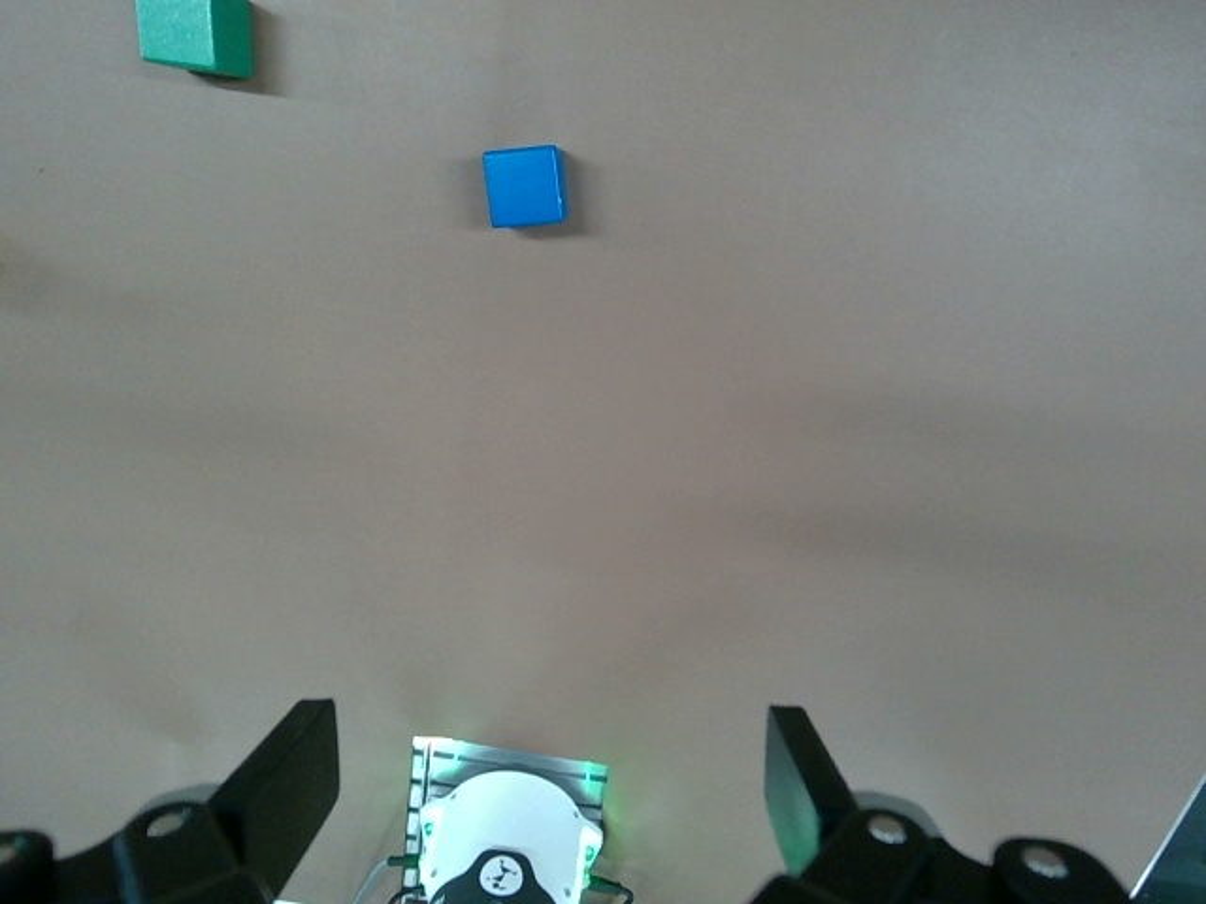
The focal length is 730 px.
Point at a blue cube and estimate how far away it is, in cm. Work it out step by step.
Pixel: (521, 187)
Opposite edges: (522, 146), (529, 227)
Apparent size = sqrt((529 - 522)**2 + (227 - 146)**2) = 81 px
True size ~ 5.2 cm
Depth = focal length * true size / apparent size = 730 * 5.2 / 81 = 46.9 cm
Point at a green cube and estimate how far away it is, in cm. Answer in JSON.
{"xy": [195, 32], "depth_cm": 46.0}
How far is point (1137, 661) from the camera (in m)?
0.670
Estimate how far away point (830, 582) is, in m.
0.649
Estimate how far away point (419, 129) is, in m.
0.525
